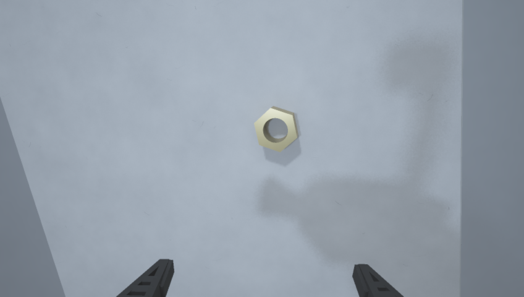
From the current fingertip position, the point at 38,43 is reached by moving twenty-five centimetres left, eight centimetres up and twenty-five centimetres forward.
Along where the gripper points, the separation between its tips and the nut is seventeen centimetres.
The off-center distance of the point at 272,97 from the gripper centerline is one centimetre right.
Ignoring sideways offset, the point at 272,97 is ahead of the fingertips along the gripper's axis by nineteen centimetres.
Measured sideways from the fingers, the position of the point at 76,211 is twenty-four centimetres left.
